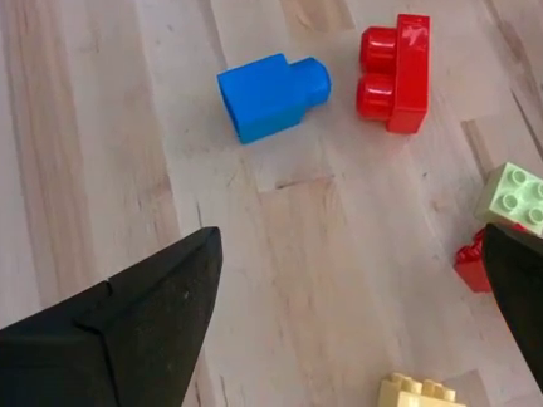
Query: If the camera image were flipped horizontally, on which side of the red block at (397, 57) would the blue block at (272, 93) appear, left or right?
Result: right
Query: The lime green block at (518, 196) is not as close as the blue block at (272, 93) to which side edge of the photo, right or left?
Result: left
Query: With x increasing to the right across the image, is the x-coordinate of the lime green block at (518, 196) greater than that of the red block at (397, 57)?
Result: yes
